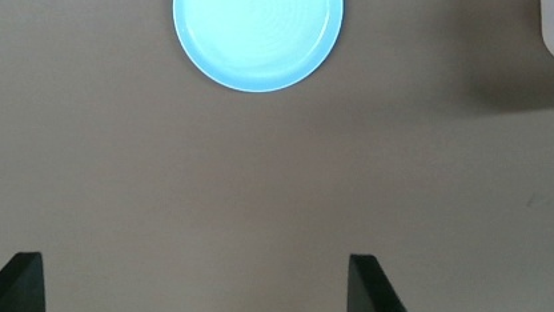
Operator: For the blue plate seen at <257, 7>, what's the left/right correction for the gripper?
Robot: 4.3 cm right
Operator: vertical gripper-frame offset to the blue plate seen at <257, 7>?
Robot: 11.6 cm up
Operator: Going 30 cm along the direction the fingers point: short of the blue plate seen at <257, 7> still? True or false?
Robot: True
